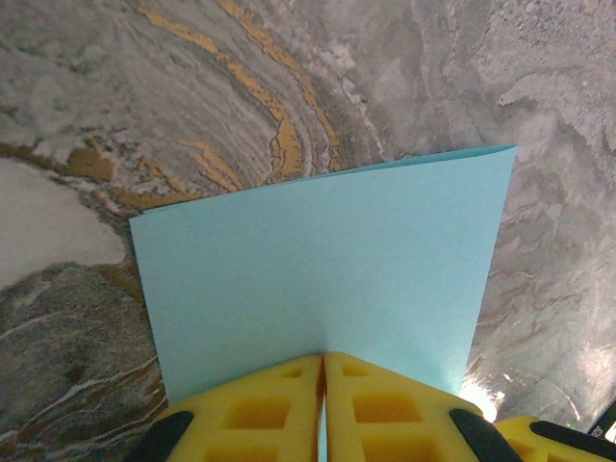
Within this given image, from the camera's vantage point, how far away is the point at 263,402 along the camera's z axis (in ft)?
0.235

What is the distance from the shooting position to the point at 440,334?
120 mm

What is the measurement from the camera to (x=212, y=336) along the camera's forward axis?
7.1 centimetres

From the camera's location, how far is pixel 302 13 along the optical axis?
0.203 feet

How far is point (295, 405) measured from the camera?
0.218ft

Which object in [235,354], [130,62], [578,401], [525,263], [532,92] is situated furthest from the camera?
[578,401]

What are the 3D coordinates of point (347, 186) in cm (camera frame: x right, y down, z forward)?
(0.7, -0.9, 7.8)

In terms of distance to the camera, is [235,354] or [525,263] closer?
[235,354]

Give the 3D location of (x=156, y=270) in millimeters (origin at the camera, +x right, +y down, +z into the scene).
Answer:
(-25, 6, 61)

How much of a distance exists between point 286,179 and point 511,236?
0.097 m

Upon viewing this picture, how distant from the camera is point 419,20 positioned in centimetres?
7.7

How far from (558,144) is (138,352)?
14.3 cm

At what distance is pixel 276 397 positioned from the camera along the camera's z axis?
7.1 cm

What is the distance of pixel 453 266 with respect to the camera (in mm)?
111

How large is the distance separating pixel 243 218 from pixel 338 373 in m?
0.037

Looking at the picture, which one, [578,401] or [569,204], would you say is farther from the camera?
[578,401]

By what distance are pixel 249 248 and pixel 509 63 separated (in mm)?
85

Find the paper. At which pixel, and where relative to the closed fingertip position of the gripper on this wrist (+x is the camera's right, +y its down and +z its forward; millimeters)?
(327,254), offset (2, -30, -12)
